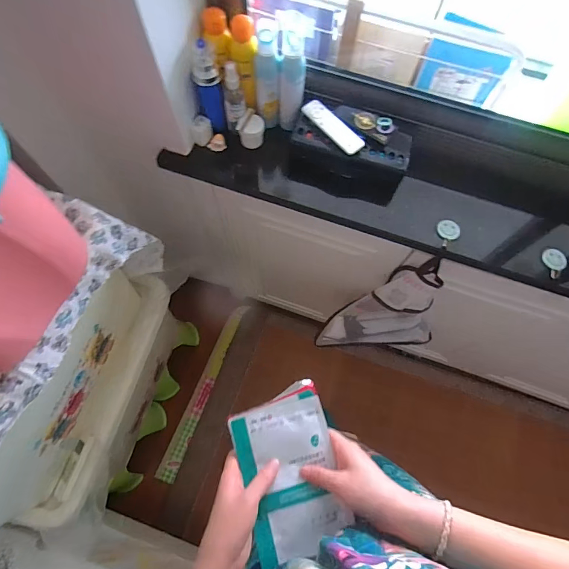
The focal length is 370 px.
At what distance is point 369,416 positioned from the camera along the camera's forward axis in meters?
1.459

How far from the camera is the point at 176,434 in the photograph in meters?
1.368

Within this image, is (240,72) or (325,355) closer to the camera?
(240,72)

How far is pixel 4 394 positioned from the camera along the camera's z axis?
493mm

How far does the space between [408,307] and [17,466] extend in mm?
764

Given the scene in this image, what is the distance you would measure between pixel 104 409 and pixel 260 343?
729mm

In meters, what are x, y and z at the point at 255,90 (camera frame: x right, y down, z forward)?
(-0.054, -0.361, 0.681)

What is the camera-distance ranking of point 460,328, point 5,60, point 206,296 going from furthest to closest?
point 206,296, point 460,328, point 5,60

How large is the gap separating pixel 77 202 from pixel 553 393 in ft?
5.156

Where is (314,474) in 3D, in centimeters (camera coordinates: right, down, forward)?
(3.6, 22.7, 43.6)

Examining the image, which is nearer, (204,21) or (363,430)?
(204,21)

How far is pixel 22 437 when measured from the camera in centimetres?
55.6

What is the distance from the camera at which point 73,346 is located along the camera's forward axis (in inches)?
24.81

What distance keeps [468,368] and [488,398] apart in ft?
0.419

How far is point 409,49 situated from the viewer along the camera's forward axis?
0.792 metres

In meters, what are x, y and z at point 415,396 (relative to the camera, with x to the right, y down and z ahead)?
(0.510, 0.435, 1.422)

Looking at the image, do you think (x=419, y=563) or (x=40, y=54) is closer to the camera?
(x=419, y=563)

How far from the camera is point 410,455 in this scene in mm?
1402

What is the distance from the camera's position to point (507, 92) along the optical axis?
199.6 cm

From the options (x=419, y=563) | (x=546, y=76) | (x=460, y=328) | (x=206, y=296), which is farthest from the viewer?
(x=546, y=76)

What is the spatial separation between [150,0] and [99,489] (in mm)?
903

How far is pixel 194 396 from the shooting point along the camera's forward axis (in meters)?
1.414

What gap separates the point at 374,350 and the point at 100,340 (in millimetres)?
1053
